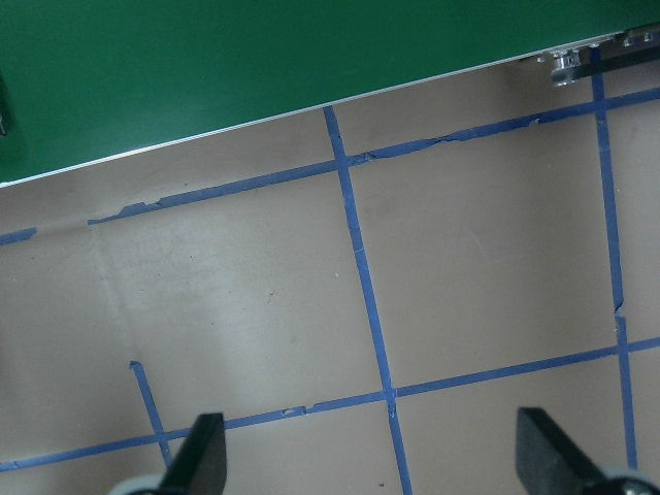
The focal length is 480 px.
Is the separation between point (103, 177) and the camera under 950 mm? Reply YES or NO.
YES

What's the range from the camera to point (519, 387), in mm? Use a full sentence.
Point (519, 387) sits 489 mm from the camera.

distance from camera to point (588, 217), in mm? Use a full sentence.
The range from the camera to point (588, 217) is 452 mm.

